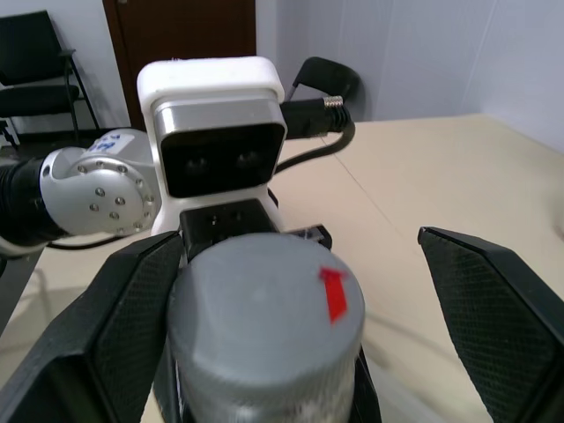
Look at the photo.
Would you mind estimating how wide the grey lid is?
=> Maybe 4.4 cm.
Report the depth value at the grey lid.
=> I'd estimate 7.1 cm.
